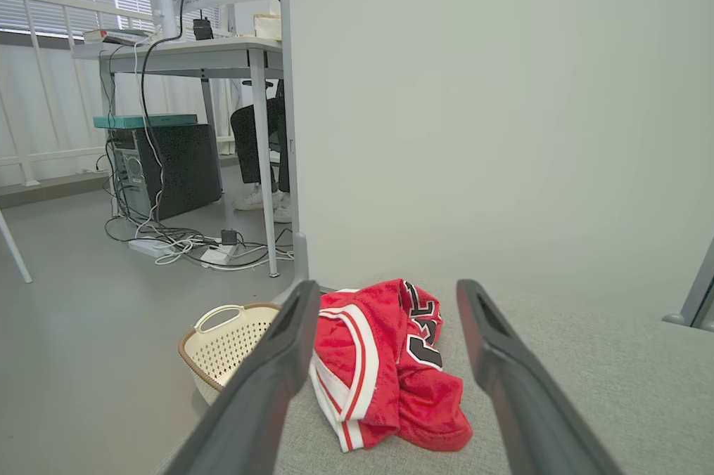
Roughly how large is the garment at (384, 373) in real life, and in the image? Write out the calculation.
Real size: about 12.6 cm
Edges: (367, 287), (397, 435)
Size in pixels = sqrt((397 - 367)^2 + (435 - 287)^2) = 151 px
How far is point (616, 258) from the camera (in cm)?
73.5
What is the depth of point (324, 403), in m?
0.267
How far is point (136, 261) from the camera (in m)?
1.374
